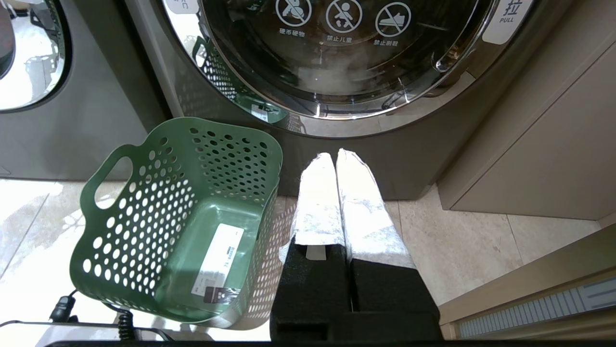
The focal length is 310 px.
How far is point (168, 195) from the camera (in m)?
0.702
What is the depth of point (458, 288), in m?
0.784
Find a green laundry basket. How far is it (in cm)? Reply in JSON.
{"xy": [193, 204], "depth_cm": 81.2}
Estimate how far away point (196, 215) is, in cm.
82.3
